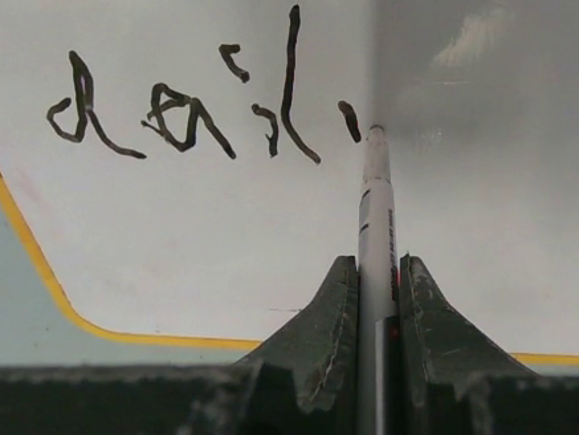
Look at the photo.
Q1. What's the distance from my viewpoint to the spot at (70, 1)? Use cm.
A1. 17.8

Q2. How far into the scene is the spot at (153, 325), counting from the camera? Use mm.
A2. 280

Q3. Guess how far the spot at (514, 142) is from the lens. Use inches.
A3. 7.0

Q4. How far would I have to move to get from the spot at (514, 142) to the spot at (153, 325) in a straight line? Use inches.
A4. 7.3

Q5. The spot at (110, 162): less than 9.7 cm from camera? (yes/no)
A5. no

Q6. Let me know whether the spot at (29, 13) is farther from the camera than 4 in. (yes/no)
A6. yes

